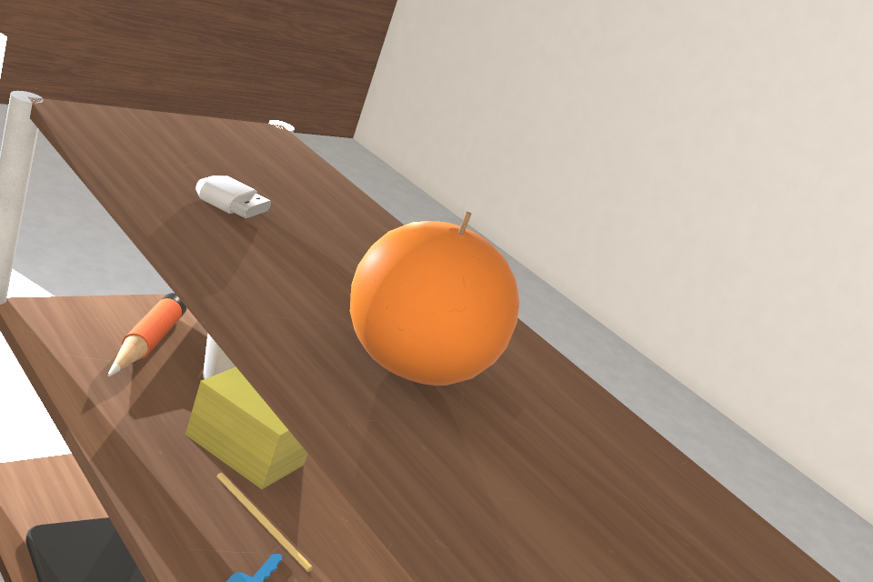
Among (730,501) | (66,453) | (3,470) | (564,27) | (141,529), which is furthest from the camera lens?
(564,27)

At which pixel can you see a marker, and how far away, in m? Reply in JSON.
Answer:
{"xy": [149, 332], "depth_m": 0.646}

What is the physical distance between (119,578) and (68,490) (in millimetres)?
102

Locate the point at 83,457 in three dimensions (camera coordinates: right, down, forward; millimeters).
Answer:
(-195, 92, 546)

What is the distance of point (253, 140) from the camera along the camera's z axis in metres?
0.668

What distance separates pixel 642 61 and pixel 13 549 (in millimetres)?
3290

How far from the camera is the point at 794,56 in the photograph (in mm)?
3189

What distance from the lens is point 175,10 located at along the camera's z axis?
12.892ft

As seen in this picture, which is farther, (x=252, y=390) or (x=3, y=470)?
(x=3, y=470)

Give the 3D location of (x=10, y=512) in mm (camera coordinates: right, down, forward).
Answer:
(-295, 153, 685)

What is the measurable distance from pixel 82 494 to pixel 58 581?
0.099 m

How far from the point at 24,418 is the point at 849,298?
280.3cm

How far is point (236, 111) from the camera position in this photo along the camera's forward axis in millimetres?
4352

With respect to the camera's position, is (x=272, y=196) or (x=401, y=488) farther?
(x=272, y=196)

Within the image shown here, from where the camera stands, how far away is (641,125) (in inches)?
142.60

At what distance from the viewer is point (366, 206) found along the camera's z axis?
24.68 inches

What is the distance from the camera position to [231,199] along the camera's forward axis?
0.537 m

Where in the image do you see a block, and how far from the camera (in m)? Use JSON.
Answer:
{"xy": [243, 429], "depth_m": 0.568}

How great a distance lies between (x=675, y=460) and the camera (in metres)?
0.463
